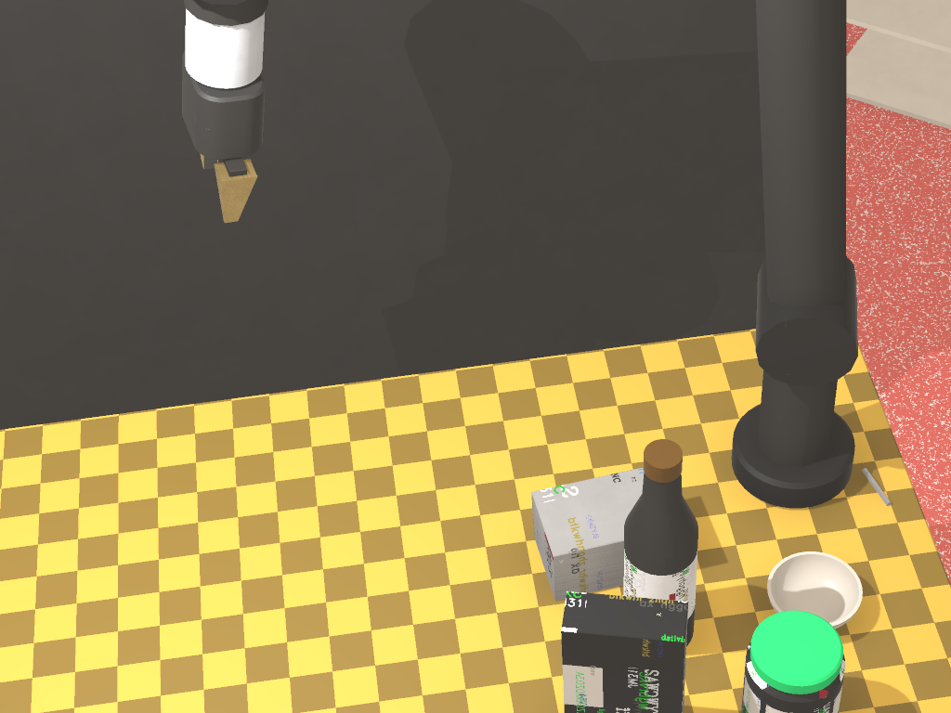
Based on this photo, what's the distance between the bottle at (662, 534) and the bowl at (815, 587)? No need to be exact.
From the bottle at (662, 534) to the bowl at (815, 587) it is 0.2 meters.

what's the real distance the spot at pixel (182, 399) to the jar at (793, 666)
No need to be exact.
distance from the spot at pixel (182, 399) to the jar at (793, 666) is roughly 1.0 meters

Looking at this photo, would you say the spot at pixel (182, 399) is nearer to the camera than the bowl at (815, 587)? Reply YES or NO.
NO

